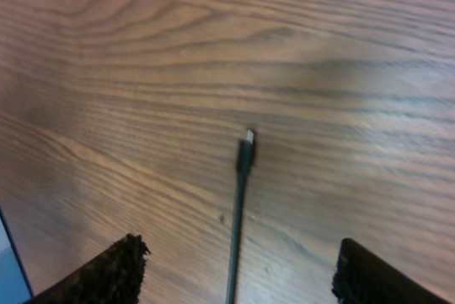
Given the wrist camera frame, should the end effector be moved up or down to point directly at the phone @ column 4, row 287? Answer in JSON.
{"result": "down"}
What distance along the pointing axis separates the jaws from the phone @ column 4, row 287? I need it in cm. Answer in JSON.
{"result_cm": 11.3}
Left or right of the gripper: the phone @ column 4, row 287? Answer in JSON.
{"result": "left"}
